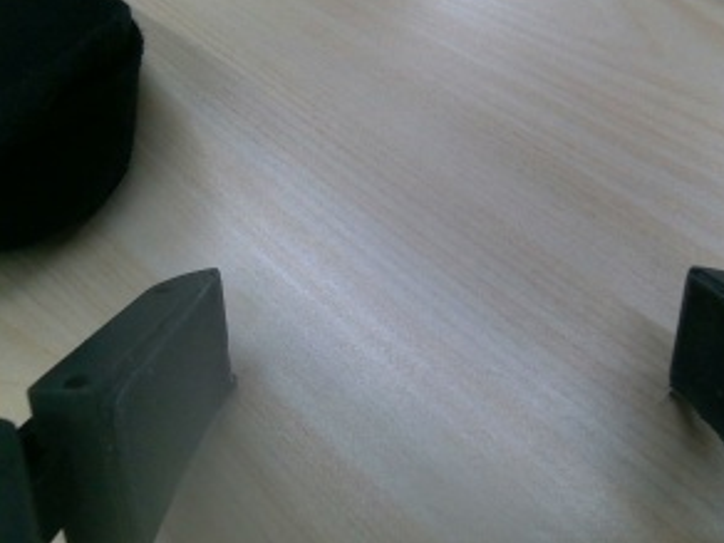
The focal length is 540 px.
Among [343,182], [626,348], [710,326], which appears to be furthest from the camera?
[343,182]

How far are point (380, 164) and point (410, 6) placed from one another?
5.7 cm

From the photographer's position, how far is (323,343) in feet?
0.34

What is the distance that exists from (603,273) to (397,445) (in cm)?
5.3

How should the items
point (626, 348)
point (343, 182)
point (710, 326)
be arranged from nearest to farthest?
point (710, 326)
point (626, 348)
point (343, 182)

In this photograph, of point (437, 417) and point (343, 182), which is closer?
point (437, 417)

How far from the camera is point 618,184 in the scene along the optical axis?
11.6 cm

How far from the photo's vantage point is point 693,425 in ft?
0.30

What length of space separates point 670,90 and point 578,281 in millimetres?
62

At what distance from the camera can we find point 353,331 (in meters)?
0.10

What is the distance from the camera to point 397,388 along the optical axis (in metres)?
0.10

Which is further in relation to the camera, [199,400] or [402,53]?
[402,53]

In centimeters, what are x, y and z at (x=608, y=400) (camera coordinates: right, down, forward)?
(4.4, 2.3, 9.4)

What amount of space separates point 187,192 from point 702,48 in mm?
135

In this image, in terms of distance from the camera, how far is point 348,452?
0.307ft

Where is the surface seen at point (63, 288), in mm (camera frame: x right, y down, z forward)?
(-60, 3, 114)

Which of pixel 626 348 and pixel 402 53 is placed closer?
pixel 626 348

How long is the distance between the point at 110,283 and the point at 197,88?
0.06m

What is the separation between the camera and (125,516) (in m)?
0.06

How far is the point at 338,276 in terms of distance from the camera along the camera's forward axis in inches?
4.33

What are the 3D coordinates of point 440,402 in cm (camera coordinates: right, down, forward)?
(1.4, 2.3, 9.6)

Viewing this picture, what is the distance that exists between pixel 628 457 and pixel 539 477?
0.63 inches

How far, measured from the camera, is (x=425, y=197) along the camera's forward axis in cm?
11.8
